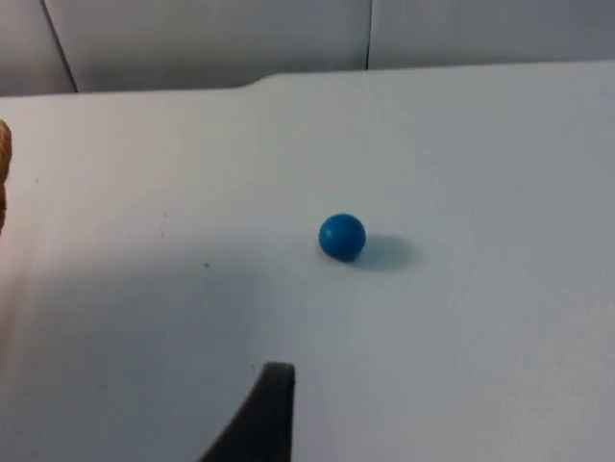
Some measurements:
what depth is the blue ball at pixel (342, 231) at Approximately 516 mm
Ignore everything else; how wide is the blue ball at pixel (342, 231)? Approximately 41 mm
